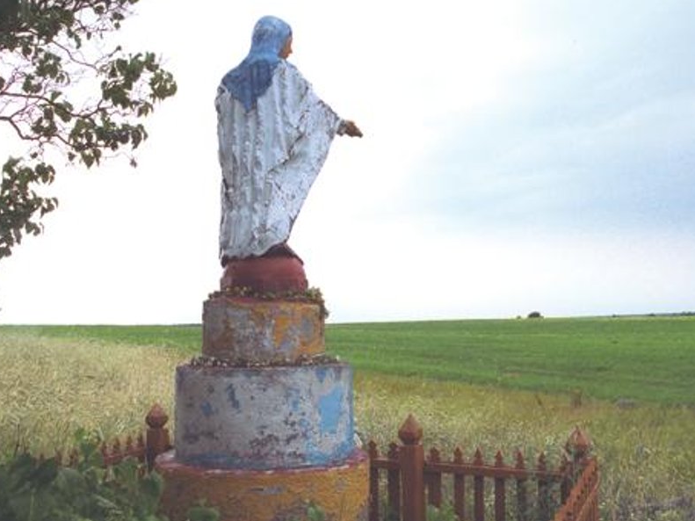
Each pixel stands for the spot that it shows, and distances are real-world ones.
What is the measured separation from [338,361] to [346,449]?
61 cm

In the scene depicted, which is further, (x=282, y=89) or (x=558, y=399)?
(x=558, y=399)

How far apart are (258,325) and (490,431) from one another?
7057mm

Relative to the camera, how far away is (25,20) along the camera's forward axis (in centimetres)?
768

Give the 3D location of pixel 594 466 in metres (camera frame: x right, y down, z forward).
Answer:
(1.82, 1.52, 6.86)

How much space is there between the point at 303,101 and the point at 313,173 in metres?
0.52

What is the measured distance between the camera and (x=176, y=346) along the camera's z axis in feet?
95.9

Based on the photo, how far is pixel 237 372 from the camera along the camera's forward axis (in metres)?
6.14

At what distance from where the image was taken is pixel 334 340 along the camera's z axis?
41469mm

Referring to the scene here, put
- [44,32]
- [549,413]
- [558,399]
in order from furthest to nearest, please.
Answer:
[558,399]
[549,413]
[44,32]

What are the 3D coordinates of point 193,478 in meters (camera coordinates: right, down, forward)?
(-1.02, 1.44, 6.14)

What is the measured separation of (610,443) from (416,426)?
5.53 metres

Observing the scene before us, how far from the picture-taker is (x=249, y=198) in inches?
257

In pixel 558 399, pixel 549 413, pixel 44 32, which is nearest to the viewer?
pixel 44 32

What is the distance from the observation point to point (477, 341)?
124 feet

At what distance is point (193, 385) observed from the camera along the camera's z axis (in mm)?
6309

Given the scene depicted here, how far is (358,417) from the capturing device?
12.9m

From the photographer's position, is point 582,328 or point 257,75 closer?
point 257,75

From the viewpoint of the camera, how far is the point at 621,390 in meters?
21.4

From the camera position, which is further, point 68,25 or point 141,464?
point 68,25

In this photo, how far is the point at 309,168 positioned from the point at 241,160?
0.49 meters

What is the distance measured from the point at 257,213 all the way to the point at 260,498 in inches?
75.8

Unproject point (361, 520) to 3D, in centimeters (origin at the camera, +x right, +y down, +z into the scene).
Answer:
(10, 178, 636)
